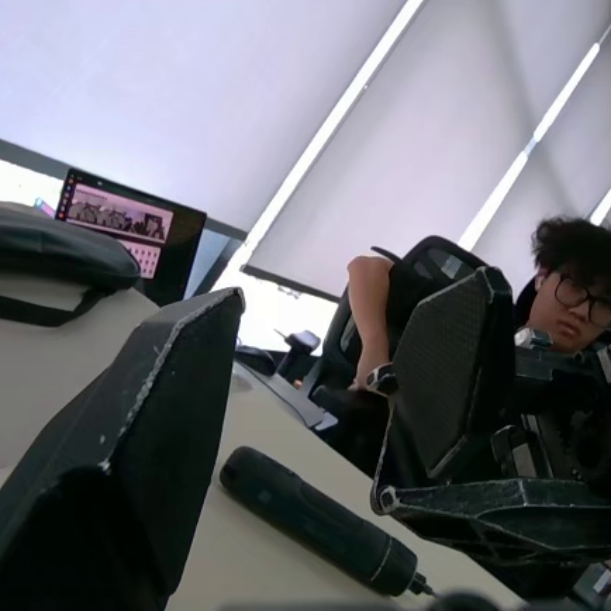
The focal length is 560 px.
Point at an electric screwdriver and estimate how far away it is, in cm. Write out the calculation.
Pixel: (311, 520)
Endpoints: (227, 462), (421, 589)
Size in pixels = sqrt((421 - 227)^2 + (589 - 462)^2) = 232 px
True size: about 19.9 cm
Distance from the camera = focal length * true size / size in pixels = 560 * 19.9 / 232 = 48.0 cm
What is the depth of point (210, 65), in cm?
111.1
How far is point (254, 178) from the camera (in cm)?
140.7
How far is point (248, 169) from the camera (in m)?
1.37
